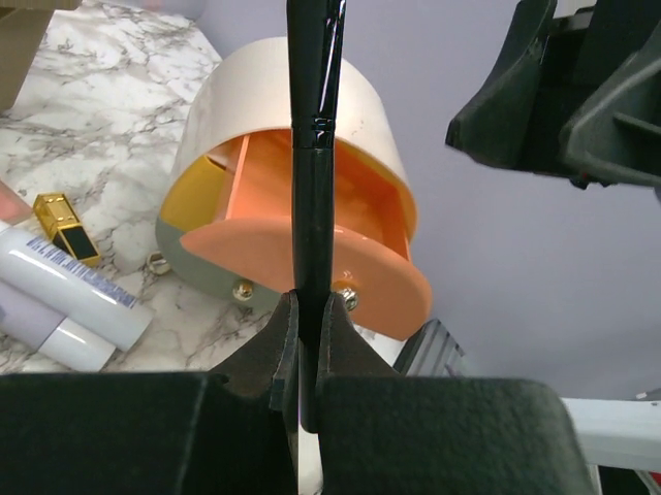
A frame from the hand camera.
what depth is the surface at [88, 33] at
546 millimetres.

Looking at this photo, what's the depth of the surface at [288, 403]?
79 millimetres.

I want to know how far the surface at [153, 357] is from the camera.
380 millimetres.

How far back from the lens is the surface at [0, 242]?
305 millimetres.

The surface at [481, 249] closer than 1700 millimetres to the lens? True or false?
True.

